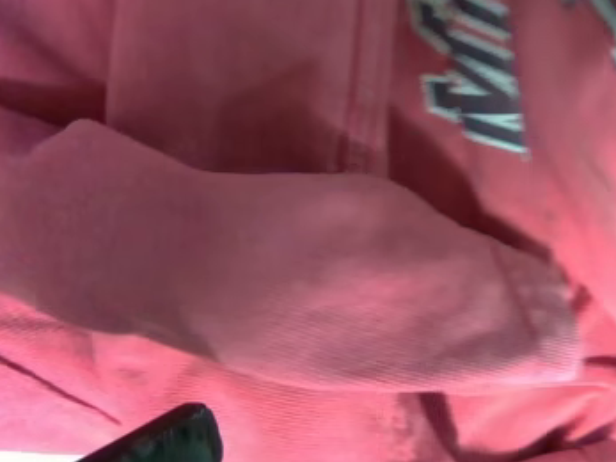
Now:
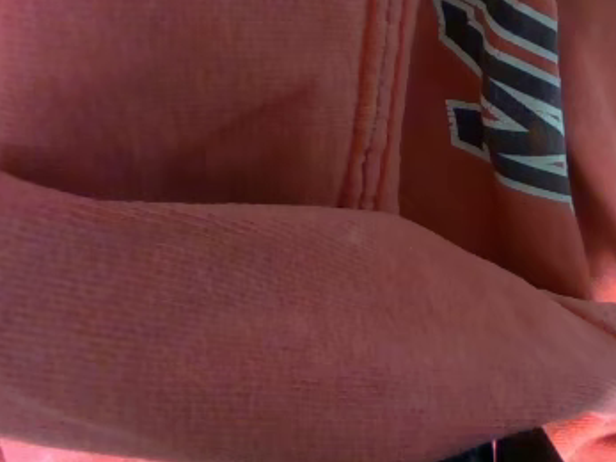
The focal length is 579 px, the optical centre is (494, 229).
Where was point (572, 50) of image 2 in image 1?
[520, 31]
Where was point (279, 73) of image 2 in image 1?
[301, 43]
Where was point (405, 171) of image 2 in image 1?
[394, 128]
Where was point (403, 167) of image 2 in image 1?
[393, 125]
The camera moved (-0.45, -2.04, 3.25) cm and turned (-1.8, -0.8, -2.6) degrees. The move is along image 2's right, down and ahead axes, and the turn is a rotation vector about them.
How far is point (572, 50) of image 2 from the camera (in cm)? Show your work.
Same point in image 1: (520, 31)
Lens distortion: small
Corrected for the turn = (520, 31) rotated by (1.8, 0.8, 2.6) degrees = (538, 12)
Disparity in y = 12 − 50 = -38 px
Pixels from centre = 12 − 229 = -217 px
Depth = (focal length × move down − pixels from centre × move ahead) ÷ disparity = (579 × (-2.04) − (-217) × 3.25) ÷ (-38) = (-1181.16 − (-705.25)) ÷ (-38) = -475.91 ÷ (-38) = 12.5 cm
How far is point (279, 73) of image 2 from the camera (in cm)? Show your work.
Same point in image 1: (301, 43)
Lens distortion: small
Corrected for the turn = (301, 43) rotated by (1.8, 0.8, 2.6) degrees = (317, 15)
Disparity in y = 15 − 73 = -58 px
Pixels from centre = 15 − 229 = -214 px
Depth = (focal length × move down − pixels from centre × move ahead) ÷ disparity = (579 × (-2.04) − (-214) × 3.25) ÷ (-58) = (-1181.16 − (-695.5)) ÷ (-58) = -485.66 ÷ (-58) = 8.4 cm
